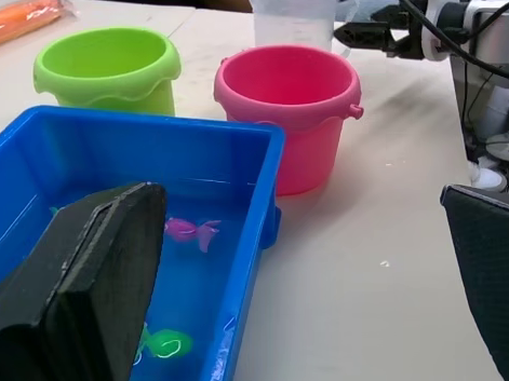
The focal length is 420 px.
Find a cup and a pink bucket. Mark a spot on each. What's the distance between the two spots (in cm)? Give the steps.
Cup: at (105, 79), depth ≈ 32.2 cm
Pink bucket: at (302, 90), depth ≈ 39.0 cm
Gap in the image plane ≈ 15.5 cm
Depth gap = 39.0 - 32.2 = 6.8 cm
Straight-line distance = sqrt(gap in the image plane^2 + depth gap^2) = sqrt(15.5^2 + 6.8^2) = 16.9 cm
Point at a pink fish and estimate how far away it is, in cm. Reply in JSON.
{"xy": [182, 231], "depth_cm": 32.0}
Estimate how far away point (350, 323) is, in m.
0.27
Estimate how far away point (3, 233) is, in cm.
28.6
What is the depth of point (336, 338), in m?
0.27
